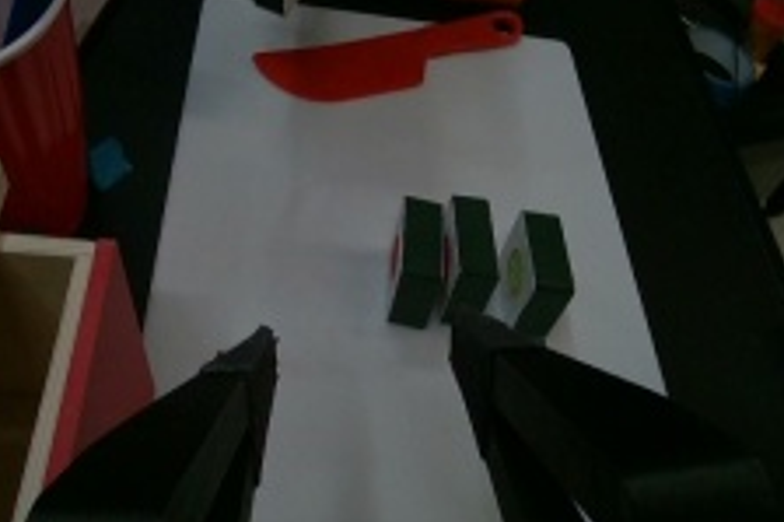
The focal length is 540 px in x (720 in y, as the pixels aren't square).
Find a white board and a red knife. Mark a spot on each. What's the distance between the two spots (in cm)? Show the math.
White board: pixel (295, 204), depth ~ 30.1 cm
Red knife: pixel (383, 54), depth ~ 36.3 cm
Gap across the image ~ 9.7 cm
Depth gap = 36.3 - 30.1 = 6.2 cm
Distance = sqrt(gap across the image**2 + depth gap**2) = sqrt(9.7**2 + 6.2**2) = 11.5 cm
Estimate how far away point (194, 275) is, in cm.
27.4
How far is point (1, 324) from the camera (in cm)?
19.0
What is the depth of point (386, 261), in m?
0.293
